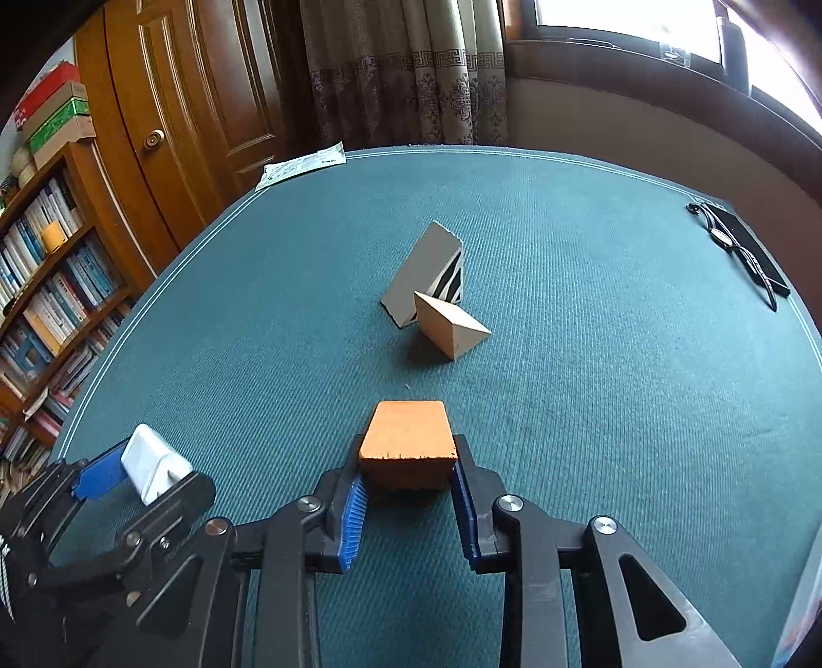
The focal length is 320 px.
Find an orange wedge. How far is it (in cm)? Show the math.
Position in the image: (409, 432)
Edge pixels: (360, 446), (455, 446)
Apparent size = 455 - 360 = 95 px
Physical size ≈ 3.1 cm
Distance from the camera = focal length * physical size / apparent size = 320 * 3.1 / 95 = 10.4 cm
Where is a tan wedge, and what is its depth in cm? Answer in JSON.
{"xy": [450, 327], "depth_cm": 14.0}
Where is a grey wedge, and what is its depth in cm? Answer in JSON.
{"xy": [424, 273], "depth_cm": 16.6}
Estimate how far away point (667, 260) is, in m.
0.19
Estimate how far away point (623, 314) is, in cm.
16.1
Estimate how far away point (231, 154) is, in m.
0.77
